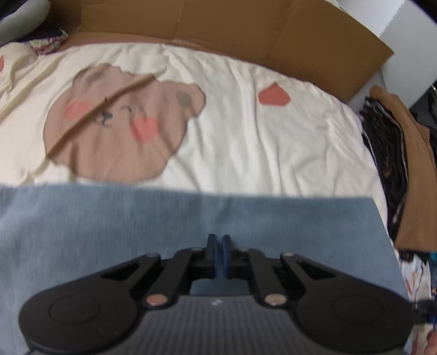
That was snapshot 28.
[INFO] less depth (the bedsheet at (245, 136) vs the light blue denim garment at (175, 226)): light blue denim garment
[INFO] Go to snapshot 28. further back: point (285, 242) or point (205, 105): point (205, 105)
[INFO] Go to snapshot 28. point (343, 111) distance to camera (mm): 341
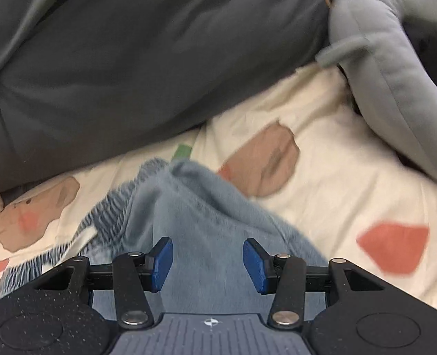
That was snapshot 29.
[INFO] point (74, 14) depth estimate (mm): 213
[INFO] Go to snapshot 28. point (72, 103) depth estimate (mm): 195
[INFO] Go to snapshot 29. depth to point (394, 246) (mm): 190
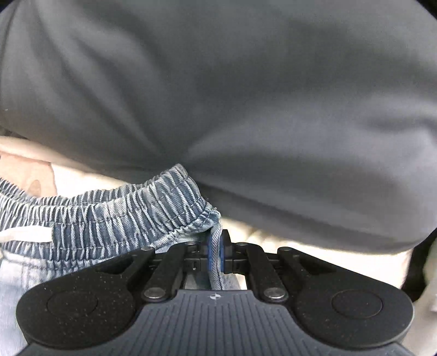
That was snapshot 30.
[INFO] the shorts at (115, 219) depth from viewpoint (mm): 150
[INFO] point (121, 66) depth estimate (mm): 137
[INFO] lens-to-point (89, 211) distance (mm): 149
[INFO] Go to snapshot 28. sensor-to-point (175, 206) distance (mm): 150
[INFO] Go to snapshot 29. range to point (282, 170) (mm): 255
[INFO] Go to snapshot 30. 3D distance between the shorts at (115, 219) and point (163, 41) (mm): 144
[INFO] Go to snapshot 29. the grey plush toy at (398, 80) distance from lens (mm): 181
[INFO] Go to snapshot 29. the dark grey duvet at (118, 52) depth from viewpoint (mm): 256
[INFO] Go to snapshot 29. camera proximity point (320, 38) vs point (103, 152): point (320, 38)
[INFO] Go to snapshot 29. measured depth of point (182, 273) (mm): 202
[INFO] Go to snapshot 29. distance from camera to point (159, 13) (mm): 235
